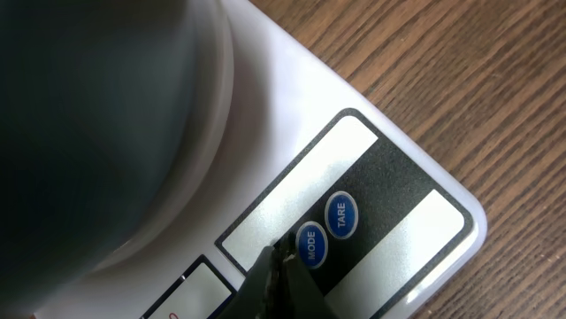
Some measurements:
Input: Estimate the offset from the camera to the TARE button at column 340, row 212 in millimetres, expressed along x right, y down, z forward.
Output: [19, 17, 96]
